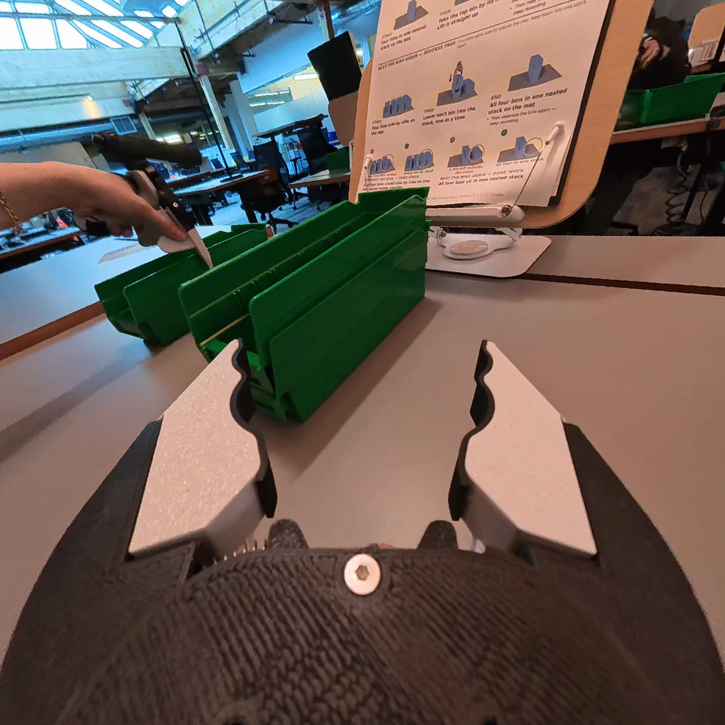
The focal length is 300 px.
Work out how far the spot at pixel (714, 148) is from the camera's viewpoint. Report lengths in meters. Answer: 1.047m
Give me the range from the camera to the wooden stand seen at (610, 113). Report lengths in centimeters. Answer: 29.9cm
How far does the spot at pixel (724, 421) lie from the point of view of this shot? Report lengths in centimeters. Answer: 21.5cm
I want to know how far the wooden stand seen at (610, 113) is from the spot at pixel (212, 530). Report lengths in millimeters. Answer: 457mm
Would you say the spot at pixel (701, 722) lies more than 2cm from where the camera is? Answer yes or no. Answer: yes
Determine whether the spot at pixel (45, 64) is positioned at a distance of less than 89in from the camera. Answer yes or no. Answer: no
